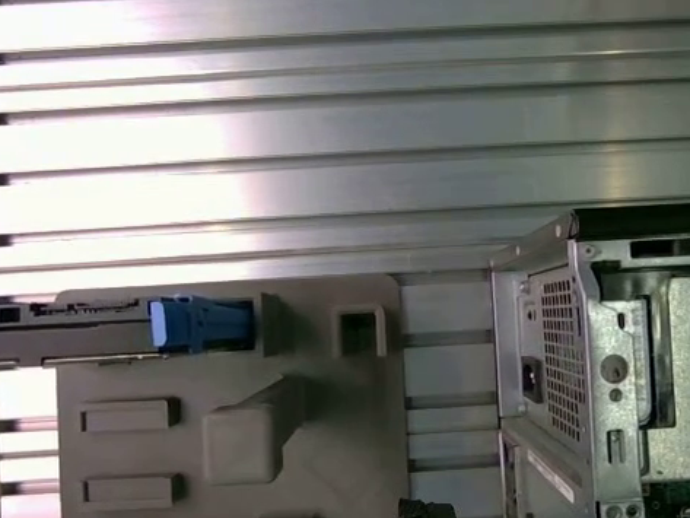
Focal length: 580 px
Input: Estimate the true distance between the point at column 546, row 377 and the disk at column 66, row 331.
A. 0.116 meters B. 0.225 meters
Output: B. 0.225 meters
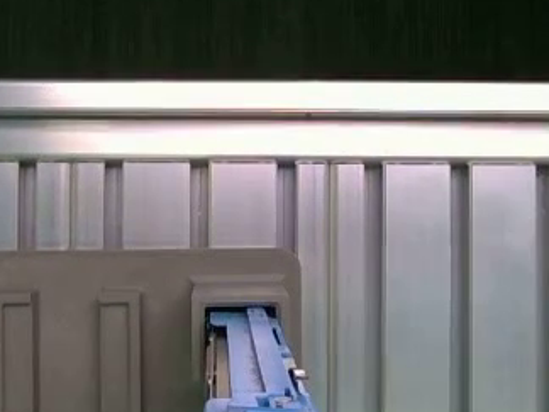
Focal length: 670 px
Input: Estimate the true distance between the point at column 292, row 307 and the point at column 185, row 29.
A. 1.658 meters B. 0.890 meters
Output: B. 0.890 meters
